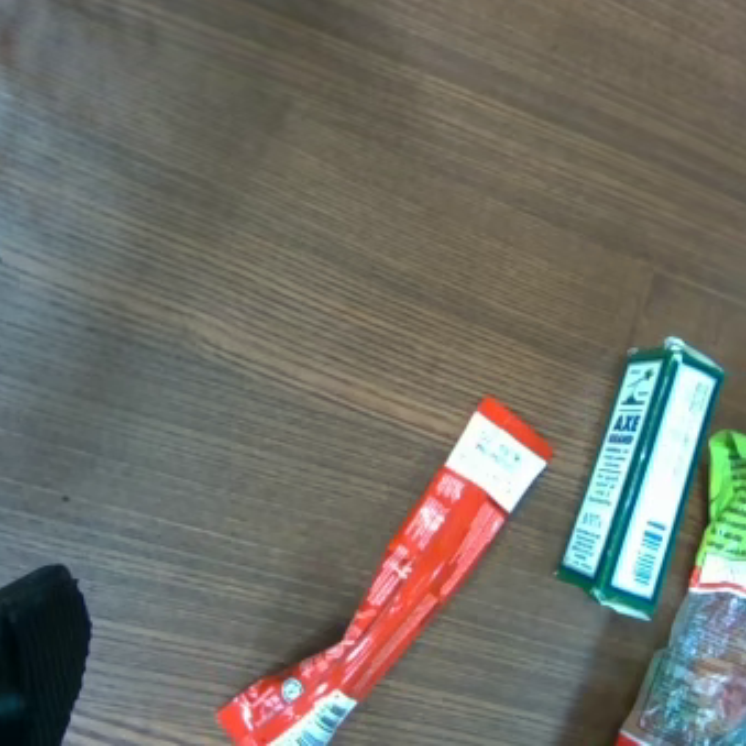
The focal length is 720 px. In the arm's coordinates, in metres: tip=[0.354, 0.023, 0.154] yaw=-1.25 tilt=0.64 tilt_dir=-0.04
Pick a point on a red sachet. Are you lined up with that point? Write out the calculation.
Red sachet: pixel (289, 711)
Where the gripper would land, going straight down: (318, 507)
Offset right in the image ≈ -0.008 m
Offset up in the image ≈ -0.067 m
Image right, in the arm's axes = (cos(yaw), sin(yaw)) = (cos(-1.25), sin(-1.25)) = (0.315, -0.949)
Image up, in the arm's axes = (-sin(yaw), cos(yaw)) = (0.949, 0.315)
Move = offset right · image right + offset up · image up = -0.008 · (0.315, -0.949) + (-0.067) · (0.949, 0.315) = (-0.066, -0.014) m
New position = tip + move = (0.354, 0.023) + (-0.066, -0.014) = (0.288, 0.009) m
Length of the move = √((-0.066)² + (-0.014)²) = 0.067 m
Lined up (within 0.02 m)? 0.067 ≥ 0.02, so no
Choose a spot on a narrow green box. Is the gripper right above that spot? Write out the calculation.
Narrow green box: pixel (615, 560)
Where the gripper would land, going straight down: (318, 507)
Offset right in the image ≈ 0.102 m
Offset up in the image ≈ -0.017 m
Image right, in the arm's axes = (cos(yaw), sin(yaw)) = (cos(-1.25), sin(-1.25)) = (0.315, -0.949)
Image up, in the arm's axes = (-sin(yaw), cos(yaw)) = (0.949, 0.315)
Move = offset right · image right + offset up · image up = 0.102 · (0.315, -0.949) + (-0.017) · (0.949, 0.315) = (0.016, -0.102) m
New position = tip + move = (0.354, 0.023) + (0.016, -0.102) = (0.370, -0.079) m
Length of the move = √(0.016² + (-0.102)²) = 0.103 m
Lined up (within 0.02 m)? 0.103 ≥ 0.02, so no
